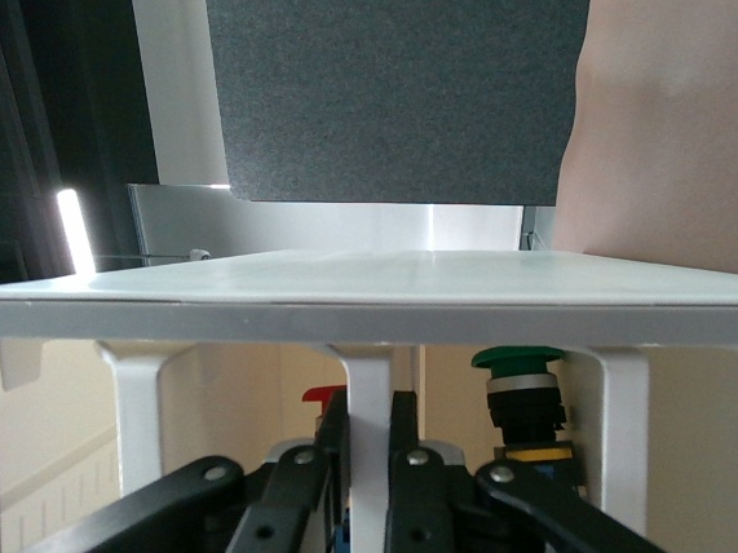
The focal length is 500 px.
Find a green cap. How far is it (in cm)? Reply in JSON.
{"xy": [506, 359], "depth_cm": 19.6}
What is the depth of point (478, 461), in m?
0.266
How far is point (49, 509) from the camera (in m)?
0.179
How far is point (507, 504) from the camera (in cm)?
10.3
